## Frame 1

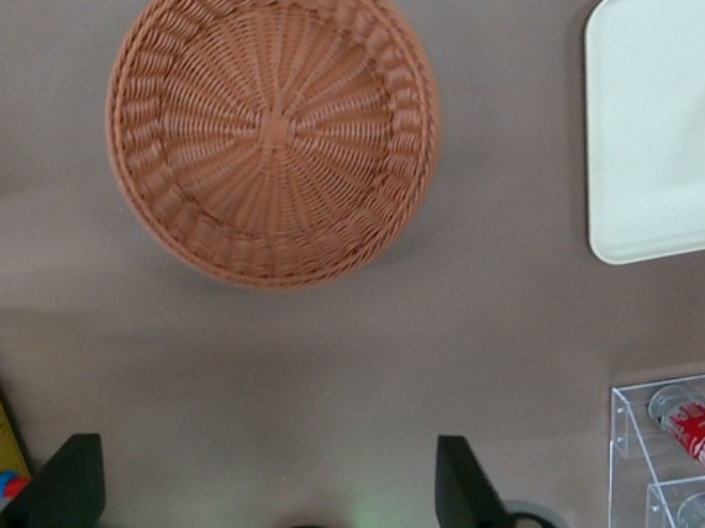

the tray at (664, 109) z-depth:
564 mm
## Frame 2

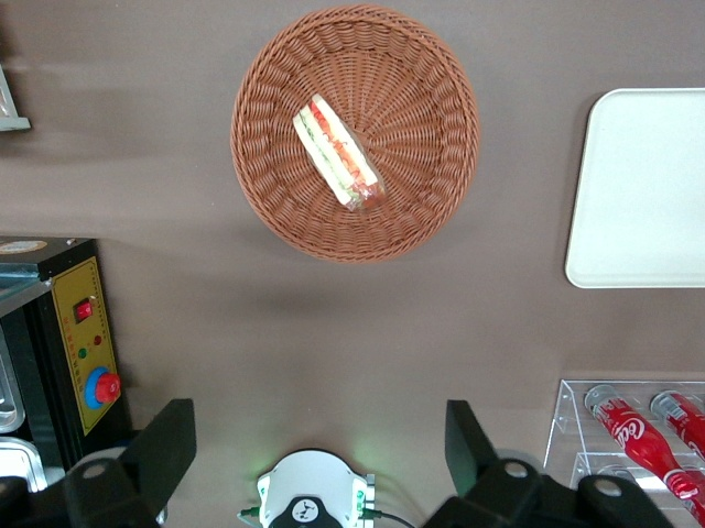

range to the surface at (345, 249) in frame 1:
550 mm
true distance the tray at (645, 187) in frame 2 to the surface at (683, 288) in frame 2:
172 mm
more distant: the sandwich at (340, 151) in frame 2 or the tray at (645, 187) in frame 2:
The tray
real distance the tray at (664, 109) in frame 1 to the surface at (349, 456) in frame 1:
506 mm
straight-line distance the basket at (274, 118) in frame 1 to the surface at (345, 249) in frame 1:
140 mm
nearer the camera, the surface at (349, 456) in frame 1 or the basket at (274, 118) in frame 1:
The basket at (274, 118) in frame 1
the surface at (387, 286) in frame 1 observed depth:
612 mm
